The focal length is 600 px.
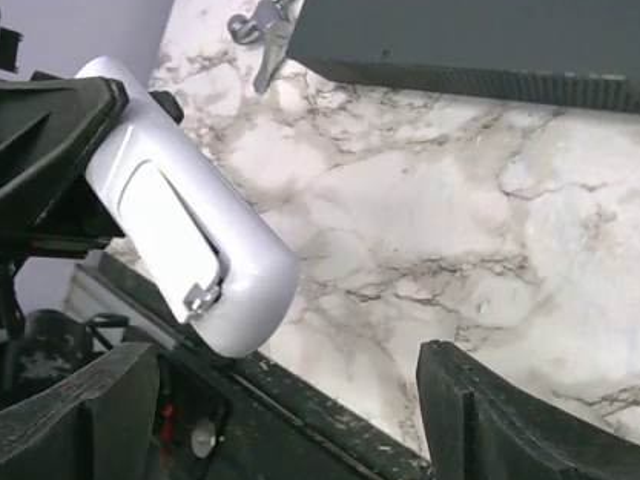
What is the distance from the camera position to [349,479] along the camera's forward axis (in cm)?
35.4

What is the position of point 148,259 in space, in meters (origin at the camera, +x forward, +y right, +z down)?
(0.211, -0.061, 0.007)

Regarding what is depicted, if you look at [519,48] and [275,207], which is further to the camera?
[275,207]

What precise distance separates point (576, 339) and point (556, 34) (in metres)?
0.136

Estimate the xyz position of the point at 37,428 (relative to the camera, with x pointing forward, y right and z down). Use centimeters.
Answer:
(8.8, -4.3, 2.8)

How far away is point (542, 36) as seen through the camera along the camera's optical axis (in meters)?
0.276

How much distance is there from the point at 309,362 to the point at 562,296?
177 millimetres

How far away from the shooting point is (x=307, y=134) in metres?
0.459

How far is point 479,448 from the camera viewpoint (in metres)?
0.097

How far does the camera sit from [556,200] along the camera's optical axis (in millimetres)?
299

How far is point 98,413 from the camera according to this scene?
10.5 centimetres

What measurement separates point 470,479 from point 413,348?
0.240 metres

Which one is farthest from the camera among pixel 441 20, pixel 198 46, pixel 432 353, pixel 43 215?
pixel 198 46

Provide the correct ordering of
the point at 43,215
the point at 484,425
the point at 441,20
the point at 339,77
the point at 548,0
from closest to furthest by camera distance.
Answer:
the point at 484,425
the point at 43,215
the point at 548,0
the point at 441,20
the point at 339,77

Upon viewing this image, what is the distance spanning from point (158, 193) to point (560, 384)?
196mm

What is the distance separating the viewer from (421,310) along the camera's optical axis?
0.342 m

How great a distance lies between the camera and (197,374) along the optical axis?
1.607 ft

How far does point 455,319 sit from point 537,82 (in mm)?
126

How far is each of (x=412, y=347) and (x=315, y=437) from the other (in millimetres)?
97

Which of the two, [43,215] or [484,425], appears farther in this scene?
[43,215]

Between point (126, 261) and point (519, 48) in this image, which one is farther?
point (126, 261)

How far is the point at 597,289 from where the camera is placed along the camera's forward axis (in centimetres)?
27.2

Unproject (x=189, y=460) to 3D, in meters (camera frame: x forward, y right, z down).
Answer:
(0.464, -0.103, 0.175)
